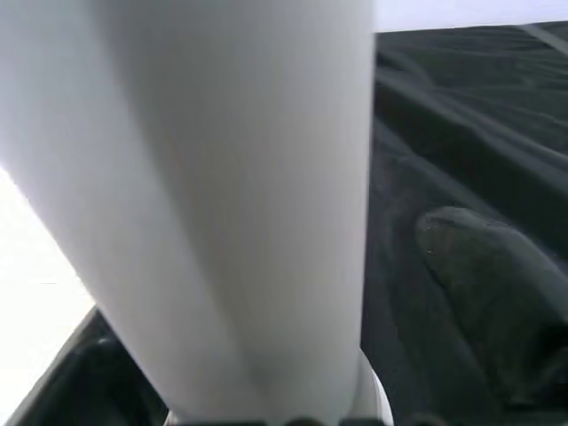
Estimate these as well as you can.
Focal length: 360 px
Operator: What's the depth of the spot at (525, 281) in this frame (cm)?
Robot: 6.5cm
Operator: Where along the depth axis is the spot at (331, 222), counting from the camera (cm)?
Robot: 6.2cm
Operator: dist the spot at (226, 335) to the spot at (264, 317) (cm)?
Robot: 0.8cm
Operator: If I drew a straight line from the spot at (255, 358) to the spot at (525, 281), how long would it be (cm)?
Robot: 5.3cm
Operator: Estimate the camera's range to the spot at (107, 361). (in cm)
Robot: 6.4cm
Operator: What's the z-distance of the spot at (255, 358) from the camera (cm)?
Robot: 7.1cm
